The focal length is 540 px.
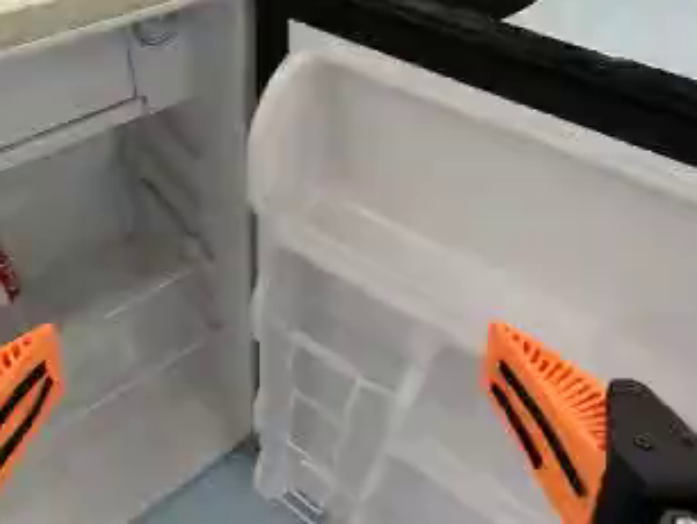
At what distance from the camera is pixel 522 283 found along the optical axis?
39.6cm

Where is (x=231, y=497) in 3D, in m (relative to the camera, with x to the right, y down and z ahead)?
(-0.191, 0.377, 0.885)

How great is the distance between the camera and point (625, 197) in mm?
319

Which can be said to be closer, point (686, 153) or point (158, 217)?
point (686, 153)

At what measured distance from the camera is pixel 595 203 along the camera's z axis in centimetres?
33.1

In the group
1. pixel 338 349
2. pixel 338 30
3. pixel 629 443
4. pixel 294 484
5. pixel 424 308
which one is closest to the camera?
pixel 629 443

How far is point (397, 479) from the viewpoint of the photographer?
22.80 inches

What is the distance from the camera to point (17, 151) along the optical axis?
0.418m

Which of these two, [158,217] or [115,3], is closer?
[115,3]

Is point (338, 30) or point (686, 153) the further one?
point (338, 30)

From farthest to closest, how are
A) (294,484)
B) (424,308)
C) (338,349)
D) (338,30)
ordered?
(294,484) → (338,349) → (424,308) → (338,30)

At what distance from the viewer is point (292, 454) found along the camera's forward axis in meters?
0.686

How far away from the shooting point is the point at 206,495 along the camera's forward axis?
2.891 ft

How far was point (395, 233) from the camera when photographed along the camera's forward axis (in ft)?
1.377

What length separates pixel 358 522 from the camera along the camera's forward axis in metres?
0.703

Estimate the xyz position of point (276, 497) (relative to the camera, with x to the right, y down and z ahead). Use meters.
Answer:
(-0.115, 0.363, 0.864)

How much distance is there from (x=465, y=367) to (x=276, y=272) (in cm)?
16.6

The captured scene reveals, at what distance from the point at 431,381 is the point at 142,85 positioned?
0.352 m

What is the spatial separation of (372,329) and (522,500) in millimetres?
184

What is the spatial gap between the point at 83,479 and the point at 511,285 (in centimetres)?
75.2

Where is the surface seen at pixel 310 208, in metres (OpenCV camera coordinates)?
(-0.030, -0.042, 0.421)

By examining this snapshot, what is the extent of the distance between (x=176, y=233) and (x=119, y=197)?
0.570 feet

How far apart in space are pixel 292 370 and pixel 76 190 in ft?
1.539
